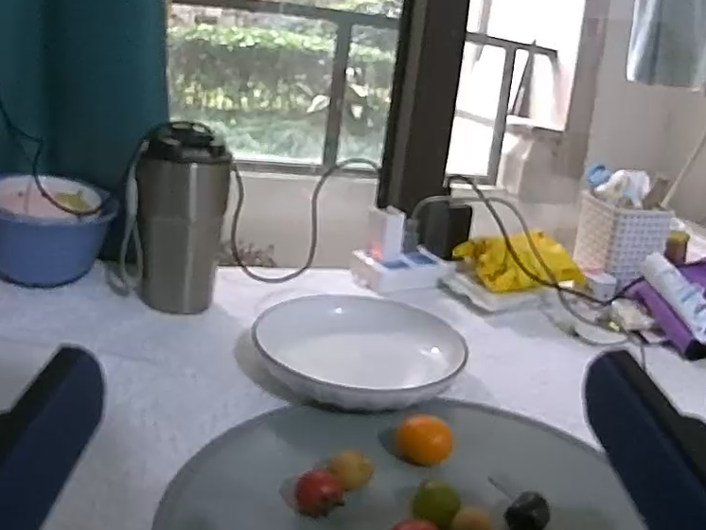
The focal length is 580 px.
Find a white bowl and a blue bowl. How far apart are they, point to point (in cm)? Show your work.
White bowl: pixel (351, 351), depth ≈ 49.6 cm
Blue bowl: pixel (20, 249), depth ≈ 47.8 cm
Offset across the image ≈ 31.8 cm
Depth offset = 49.6 - 47.8 = 1.8 cm
Distance = sqrt(offset across the image^2 + depth offset^2) = sqrt(31.8^2 + 1.8^2) = 31.9 cm
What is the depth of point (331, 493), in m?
0.293
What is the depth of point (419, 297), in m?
0.639
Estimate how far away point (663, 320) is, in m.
0.553
